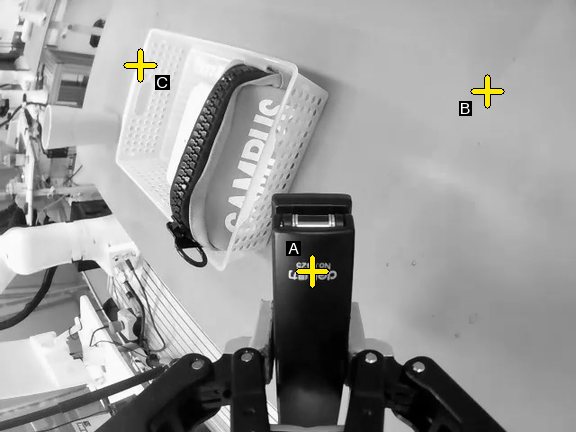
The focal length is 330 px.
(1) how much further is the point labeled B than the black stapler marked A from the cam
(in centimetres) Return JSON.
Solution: {"estimate_cm": 11.8}
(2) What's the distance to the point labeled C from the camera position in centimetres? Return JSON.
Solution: {"estimate_cm": 40.0}
